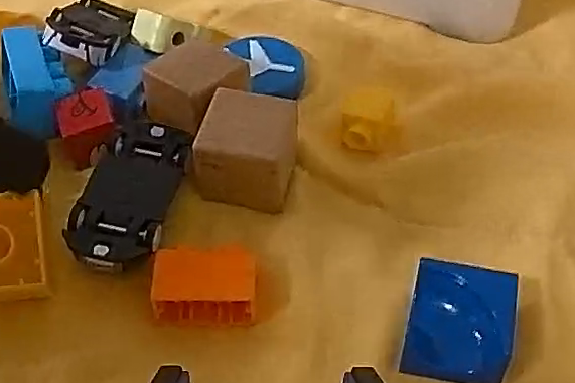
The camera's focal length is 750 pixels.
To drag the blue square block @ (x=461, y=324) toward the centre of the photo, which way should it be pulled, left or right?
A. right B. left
B. left
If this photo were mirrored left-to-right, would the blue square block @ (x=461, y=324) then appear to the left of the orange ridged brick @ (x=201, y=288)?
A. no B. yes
B. yes
